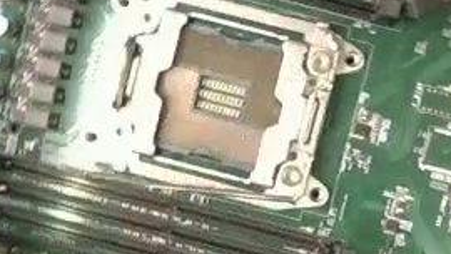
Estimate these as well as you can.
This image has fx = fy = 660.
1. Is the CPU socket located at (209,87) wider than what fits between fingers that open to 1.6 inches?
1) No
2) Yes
2
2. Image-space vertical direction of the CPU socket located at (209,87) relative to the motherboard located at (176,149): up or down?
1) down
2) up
2
